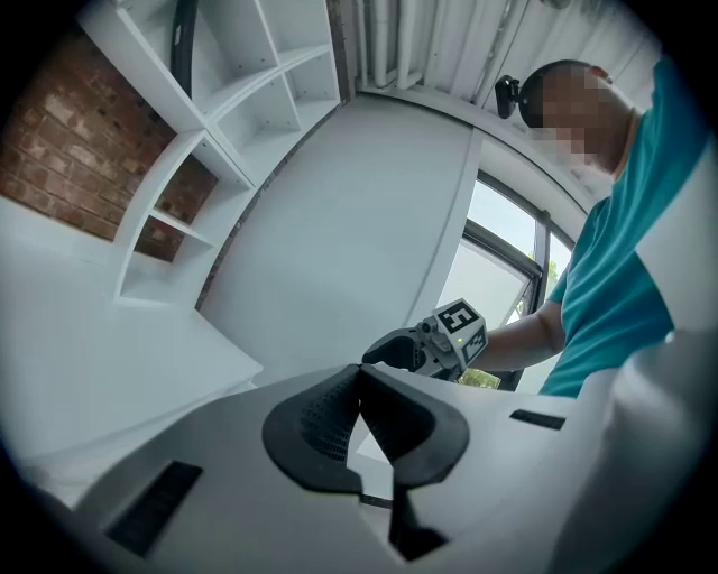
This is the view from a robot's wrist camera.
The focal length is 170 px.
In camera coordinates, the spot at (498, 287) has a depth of 112.1 cm.
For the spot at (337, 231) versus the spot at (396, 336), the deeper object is the spot at (337, 231).
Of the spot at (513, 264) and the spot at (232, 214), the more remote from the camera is the spot at (513, 264).
